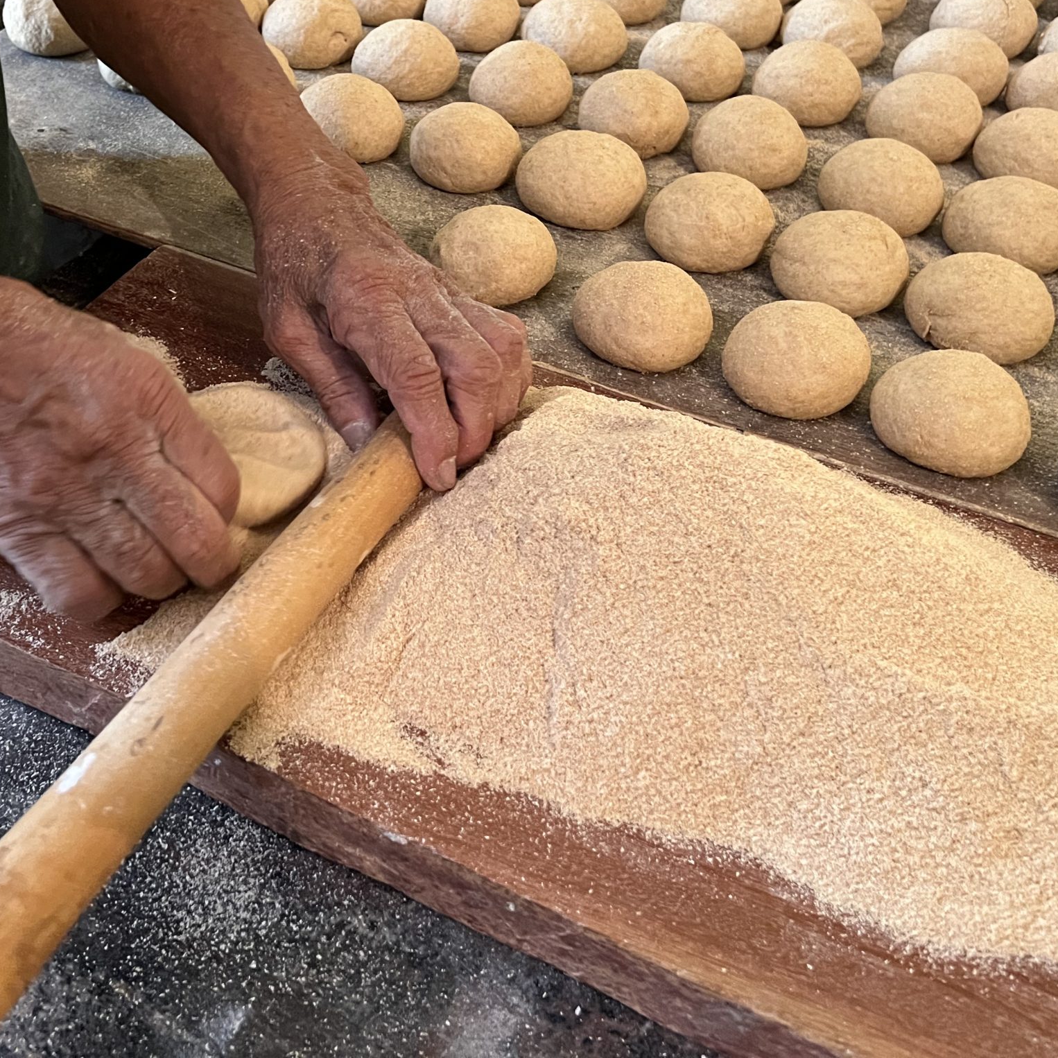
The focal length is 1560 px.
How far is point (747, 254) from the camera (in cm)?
81.2
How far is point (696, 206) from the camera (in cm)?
80.3
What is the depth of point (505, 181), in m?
0.88
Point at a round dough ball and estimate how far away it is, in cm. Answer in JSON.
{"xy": [951, 414], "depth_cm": 66.9}
